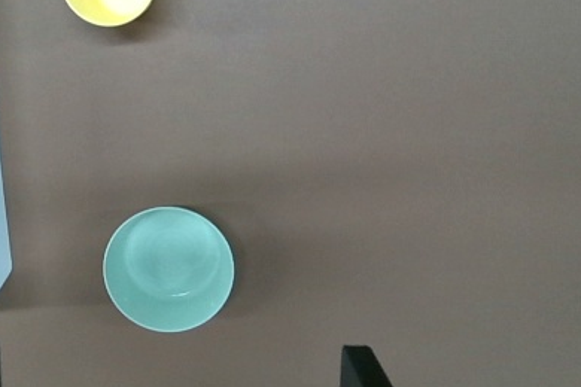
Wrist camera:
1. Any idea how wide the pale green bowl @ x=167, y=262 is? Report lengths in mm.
122 millimeters
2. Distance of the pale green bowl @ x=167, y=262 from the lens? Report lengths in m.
0.577 meters
